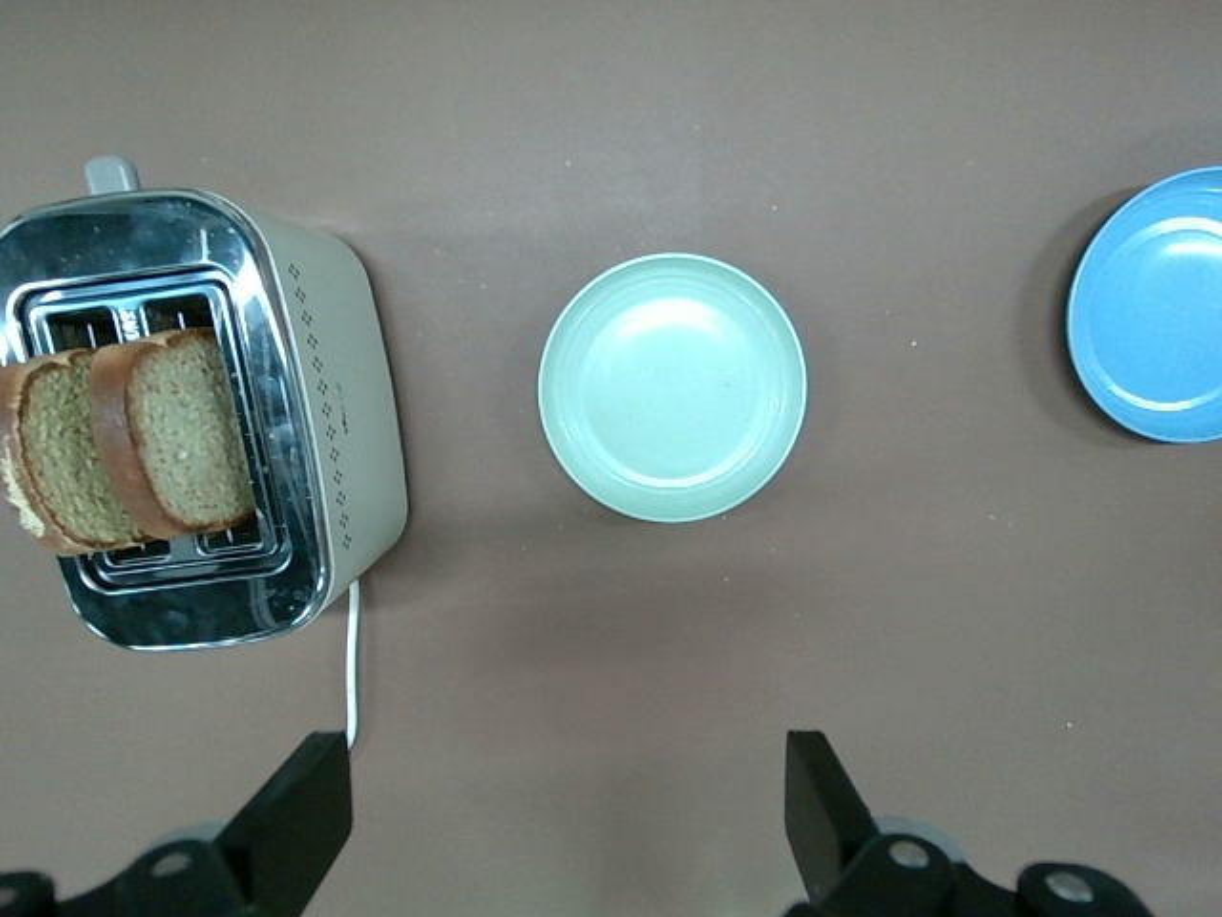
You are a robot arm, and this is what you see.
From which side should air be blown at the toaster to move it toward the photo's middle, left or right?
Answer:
Left
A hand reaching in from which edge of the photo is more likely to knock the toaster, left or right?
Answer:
Left
